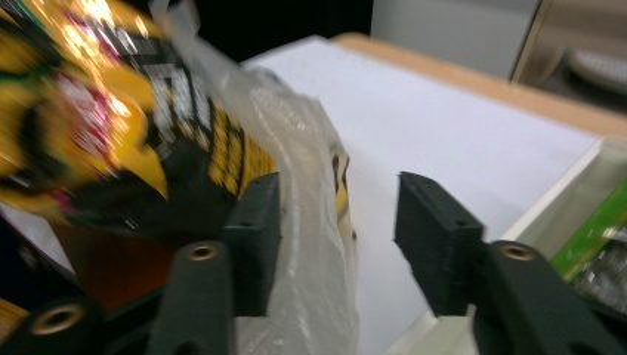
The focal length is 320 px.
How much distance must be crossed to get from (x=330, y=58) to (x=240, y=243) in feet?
1.426

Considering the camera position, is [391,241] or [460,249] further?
[391,241]

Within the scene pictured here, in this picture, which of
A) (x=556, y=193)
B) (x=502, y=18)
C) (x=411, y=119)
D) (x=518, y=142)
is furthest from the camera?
(x=502, y=18)

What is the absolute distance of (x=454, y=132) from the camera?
0.318m

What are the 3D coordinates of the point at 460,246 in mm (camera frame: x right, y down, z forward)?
(32, 15, 70)

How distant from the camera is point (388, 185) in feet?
0.884

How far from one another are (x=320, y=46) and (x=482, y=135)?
0.290m

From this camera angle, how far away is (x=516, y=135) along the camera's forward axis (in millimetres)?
310

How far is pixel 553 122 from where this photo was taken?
32.7 centimetres

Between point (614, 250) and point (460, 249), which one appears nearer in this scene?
point (460, 249)

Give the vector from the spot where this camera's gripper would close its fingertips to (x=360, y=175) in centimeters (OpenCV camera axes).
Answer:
(3.2, -0.8, 16.8)

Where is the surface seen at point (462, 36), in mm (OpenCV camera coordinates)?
(597, -564, 1277)

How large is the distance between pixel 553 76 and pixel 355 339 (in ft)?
6.096

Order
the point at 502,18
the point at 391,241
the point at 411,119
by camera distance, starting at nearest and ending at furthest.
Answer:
1. the point at 391,241
2. the point at 411,119
3. the point at 502,18

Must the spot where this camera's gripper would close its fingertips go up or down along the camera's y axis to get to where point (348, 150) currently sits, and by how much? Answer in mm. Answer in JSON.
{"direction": "up", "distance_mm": 32}

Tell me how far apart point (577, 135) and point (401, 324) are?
0.873 ft

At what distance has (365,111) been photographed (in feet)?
1.166

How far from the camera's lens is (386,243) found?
0.227 metres

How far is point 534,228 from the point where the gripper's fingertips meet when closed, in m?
0.103

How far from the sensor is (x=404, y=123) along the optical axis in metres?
0.334

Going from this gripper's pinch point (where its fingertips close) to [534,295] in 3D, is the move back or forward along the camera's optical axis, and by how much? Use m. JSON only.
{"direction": "back", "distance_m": 0.058}

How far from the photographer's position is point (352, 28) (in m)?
1.411

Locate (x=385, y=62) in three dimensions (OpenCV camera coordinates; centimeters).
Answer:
(9.9, -15.7, 44.1)

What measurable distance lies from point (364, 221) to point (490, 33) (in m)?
1.285

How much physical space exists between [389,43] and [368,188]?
56.89 inches

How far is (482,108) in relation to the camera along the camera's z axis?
347 millimetres

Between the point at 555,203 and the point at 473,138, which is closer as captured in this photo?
the point at 555,203
